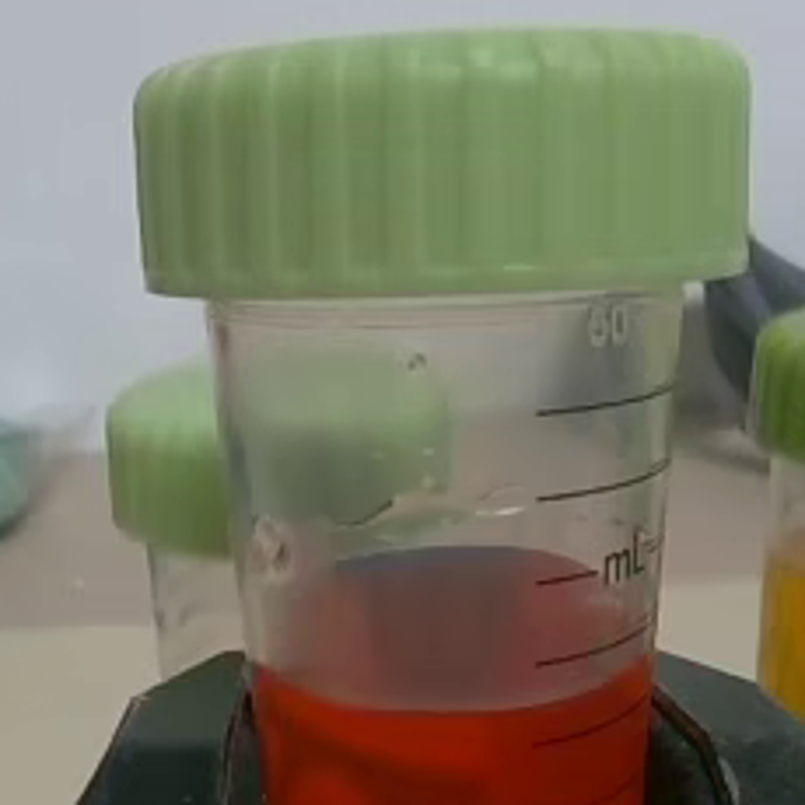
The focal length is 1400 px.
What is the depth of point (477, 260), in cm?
6.9
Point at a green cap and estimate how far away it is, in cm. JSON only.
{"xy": [498, 159], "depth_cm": 6.7}
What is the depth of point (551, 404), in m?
0.07
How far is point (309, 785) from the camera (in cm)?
8.2
